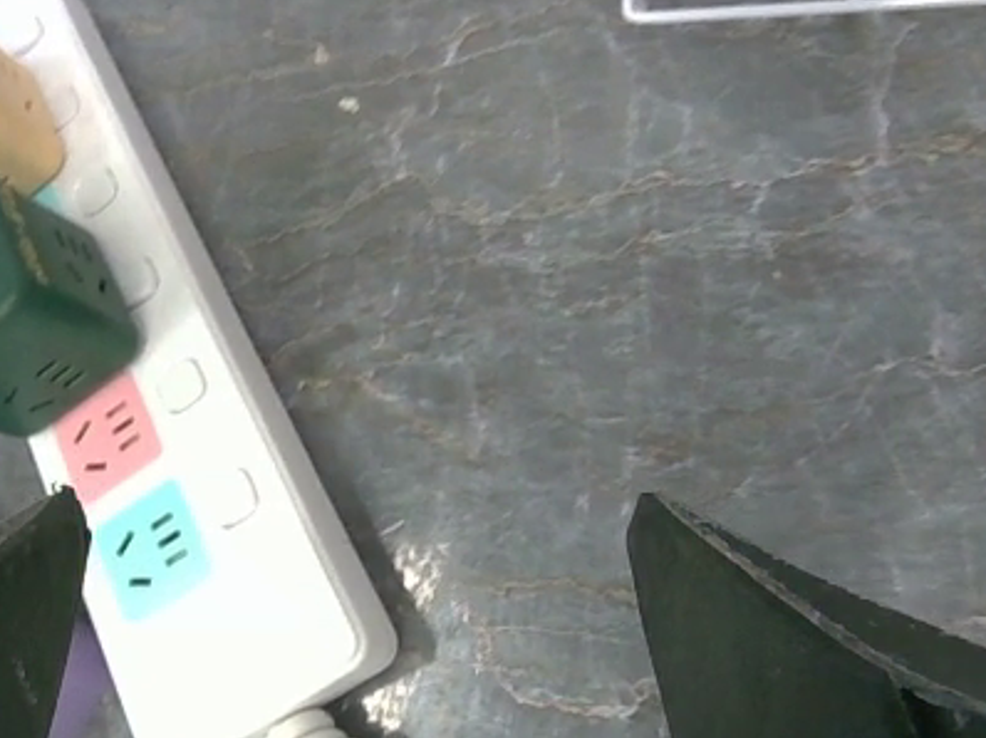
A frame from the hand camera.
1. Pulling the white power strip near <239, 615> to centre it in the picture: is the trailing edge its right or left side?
left
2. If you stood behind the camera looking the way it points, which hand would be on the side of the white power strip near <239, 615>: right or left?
left
